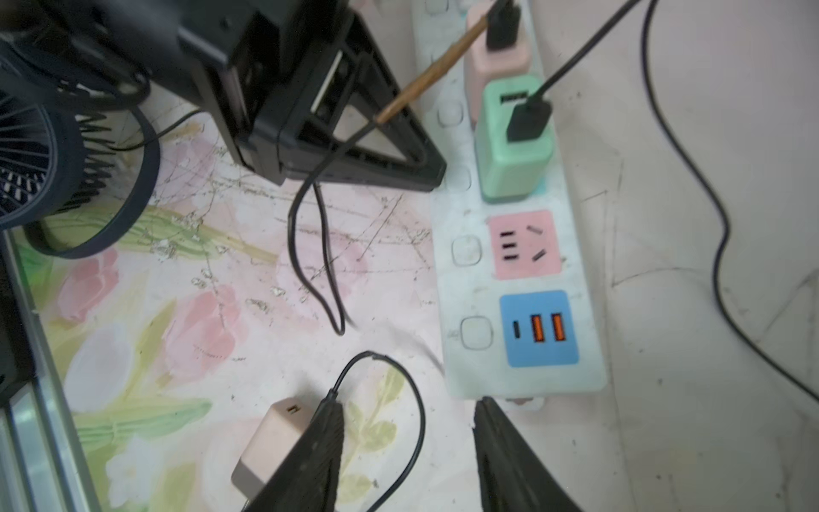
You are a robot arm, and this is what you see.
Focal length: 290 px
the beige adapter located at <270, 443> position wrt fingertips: 80 millimetres left, then 81 millimetres down, then 41 millimetres forward.
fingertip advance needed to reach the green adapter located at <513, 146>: 67 millimetres.
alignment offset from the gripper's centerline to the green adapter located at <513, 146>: 45 millimetres right, then 71 millimetres up.
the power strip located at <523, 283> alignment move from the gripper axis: 62 millimetres right, then 6 millimetres up.
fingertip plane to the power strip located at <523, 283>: 68 millimetres.
